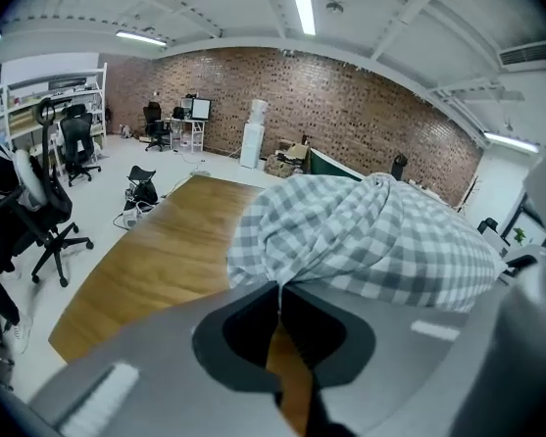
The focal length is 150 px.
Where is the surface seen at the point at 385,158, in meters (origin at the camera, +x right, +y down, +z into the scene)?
(2.304, -1.212, 2.452)

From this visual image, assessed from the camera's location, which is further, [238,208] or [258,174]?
[258,174]

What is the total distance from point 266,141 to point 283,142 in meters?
0.544

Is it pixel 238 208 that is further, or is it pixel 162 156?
pixel 162 156

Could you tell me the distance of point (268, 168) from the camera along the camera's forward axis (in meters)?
2.756

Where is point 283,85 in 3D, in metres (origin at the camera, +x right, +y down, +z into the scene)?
(0.190, -2.526, 2.226)

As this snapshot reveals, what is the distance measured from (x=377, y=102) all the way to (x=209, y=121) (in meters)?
3.562

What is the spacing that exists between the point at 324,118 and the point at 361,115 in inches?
28.15

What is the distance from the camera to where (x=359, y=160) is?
2621mm

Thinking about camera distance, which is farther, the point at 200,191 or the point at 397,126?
the point at 397,126

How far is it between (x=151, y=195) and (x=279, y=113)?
8.663 ft

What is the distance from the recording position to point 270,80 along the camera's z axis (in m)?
2.219

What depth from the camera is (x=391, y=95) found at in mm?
1810

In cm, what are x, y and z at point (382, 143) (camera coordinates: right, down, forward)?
(218.3, -147.3, 233.3)

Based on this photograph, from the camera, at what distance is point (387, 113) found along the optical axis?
2.012 meters

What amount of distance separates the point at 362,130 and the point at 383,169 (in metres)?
0.944

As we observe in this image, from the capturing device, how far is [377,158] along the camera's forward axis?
2498 millimetres

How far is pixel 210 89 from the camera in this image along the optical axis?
247.5 centimetres

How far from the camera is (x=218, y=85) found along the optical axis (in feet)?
7.907

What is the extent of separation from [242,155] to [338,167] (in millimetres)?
1789

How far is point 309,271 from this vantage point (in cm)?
9.0
